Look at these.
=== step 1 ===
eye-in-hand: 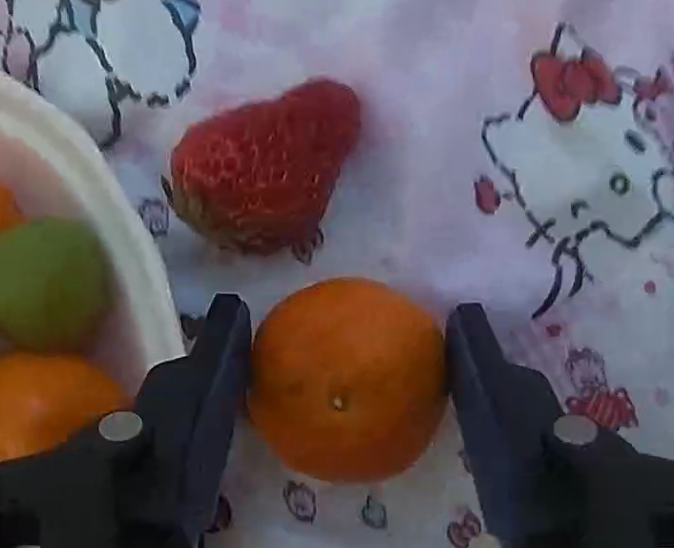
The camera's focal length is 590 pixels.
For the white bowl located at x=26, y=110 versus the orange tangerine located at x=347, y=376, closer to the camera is the orange tangerine.
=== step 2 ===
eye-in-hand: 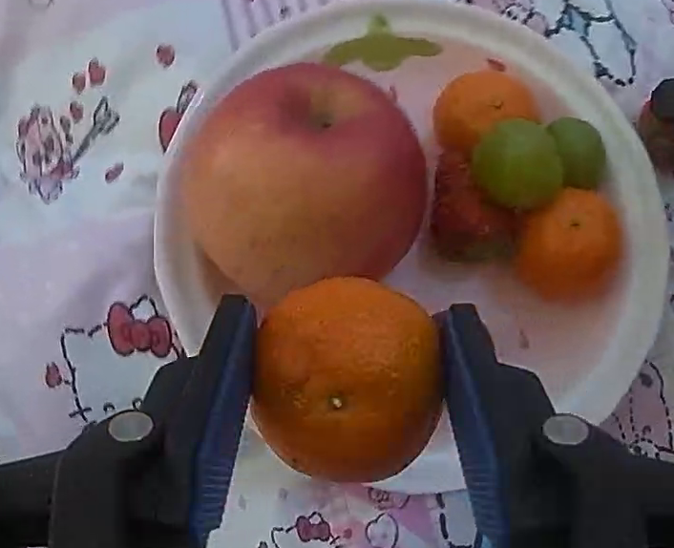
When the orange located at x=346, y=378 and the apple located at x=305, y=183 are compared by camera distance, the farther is the apple.
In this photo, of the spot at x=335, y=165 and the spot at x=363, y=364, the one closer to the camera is the spot at x=363, y=364.
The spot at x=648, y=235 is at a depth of 215 millimeters.
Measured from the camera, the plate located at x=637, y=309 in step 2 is 208 millimeters away.
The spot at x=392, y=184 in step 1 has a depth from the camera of 136 millimeters.
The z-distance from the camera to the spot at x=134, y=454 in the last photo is 77 millimeters.
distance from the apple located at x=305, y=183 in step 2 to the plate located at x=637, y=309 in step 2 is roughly 140 millimeters
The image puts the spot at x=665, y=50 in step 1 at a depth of 124 millimeters.
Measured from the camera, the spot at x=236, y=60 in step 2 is 220 millimeters away.
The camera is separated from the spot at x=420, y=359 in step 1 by 113 millimeters.
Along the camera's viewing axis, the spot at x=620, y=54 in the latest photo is 241 millimeters out.
